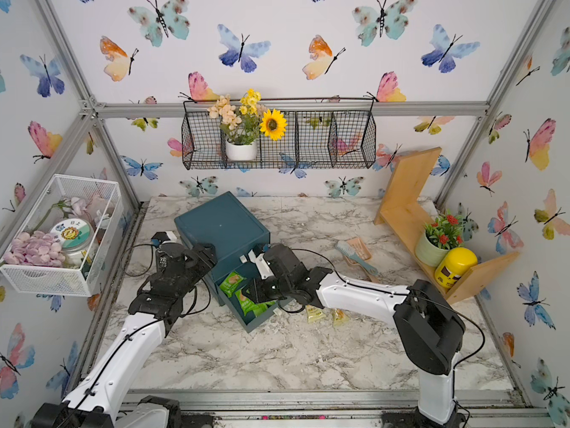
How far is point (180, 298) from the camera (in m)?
0.621
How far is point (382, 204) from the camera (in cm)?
108.0
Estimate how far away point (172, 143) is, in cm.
107.1
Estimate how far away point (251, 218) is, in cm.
88.3
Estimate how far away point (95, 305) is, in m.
1.011
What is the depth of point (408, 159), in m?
0.934
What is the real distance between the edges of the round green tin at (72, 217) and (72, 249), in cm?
7.5
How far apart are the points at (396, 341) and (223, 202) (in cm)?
62.7
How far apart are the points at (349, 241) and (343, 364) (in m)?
0.411
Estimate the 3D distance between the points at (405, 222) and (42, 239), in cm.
100.7
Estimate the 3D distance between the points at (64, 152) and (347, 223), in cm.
89.1
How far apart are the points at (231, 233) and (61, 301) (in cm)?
49.2
